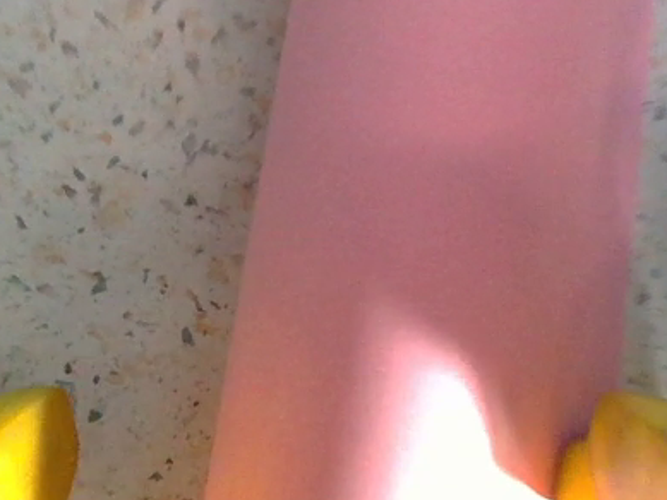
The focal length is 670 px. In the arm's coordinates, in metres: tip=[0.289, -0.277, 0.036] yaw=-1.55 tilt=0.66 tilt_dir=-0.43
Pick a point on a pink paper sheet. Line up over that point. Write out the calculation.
Pink paper sheet: pixel (432, 310)
Where the gripper would land: (308, 411)
Gap right in the image ~ 0.020 m
Gap up in the image ~ 0.016 m
Image right, in the arm's axes = (cos(yaw), sin(yaw)) = (cos(-1.55), sin(-1.55)) = (0.021, -1.000)
Image up, in the arm's axes = (-sin(yaw), cos(yaw)) = (1.000, 0.021)
Move = gap right * image right + gap up * image up = 0.020 * (0.021, -1.000) + 0.016 * (1.000, 0.021) = (0.016, -0.020) m
New position = tip + move = (0.289, -0.277) + (0.016, -0.020) = (0.305, -0.297) m
Distance to move = sqrt(0.016**2 + (-0.020)**2) = 0.026 m
Lined up to begin with (within 0.02 m)? 0.026 >= 0.02, so no
